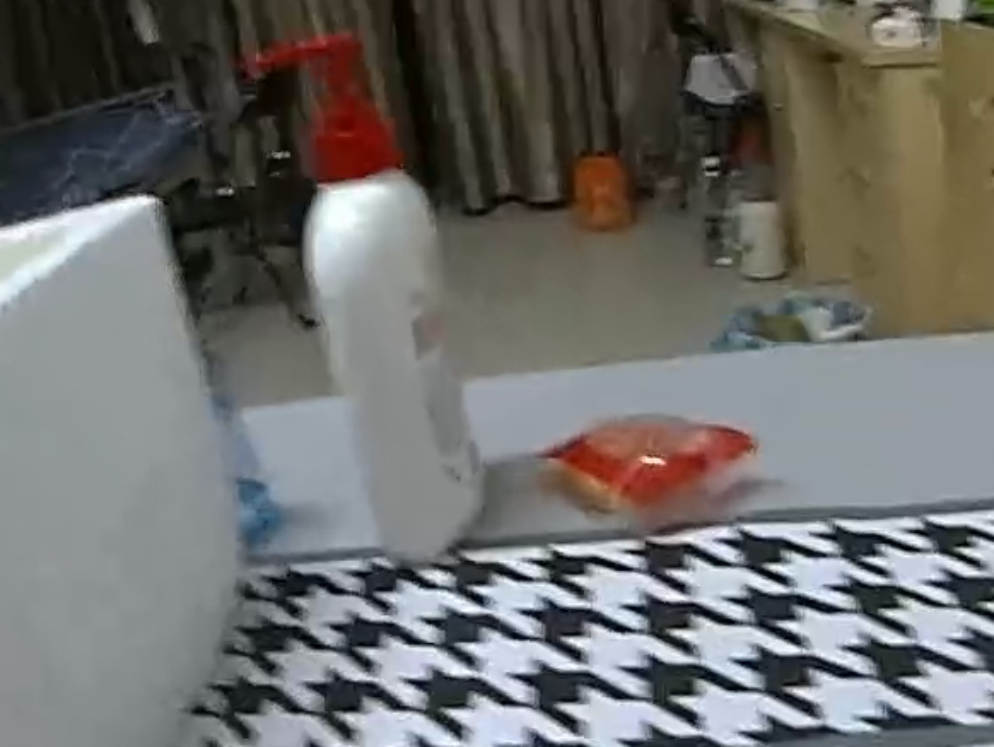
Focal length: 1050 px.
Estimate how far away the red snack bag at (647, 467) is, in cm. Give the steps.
True size ≈ 8.0 cm
Opposite edges: (550, 467), (747, 467)
Size in the image = 747 − 550 = 197 px
Depth = focal length × true size ÷ size in the image = 1050 × 8.0 ÷ 197 = 42.6 cm
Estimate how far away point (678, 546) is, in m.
0.390
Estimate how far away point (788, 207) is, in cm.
264.7
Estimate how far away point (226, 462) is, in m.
0.377
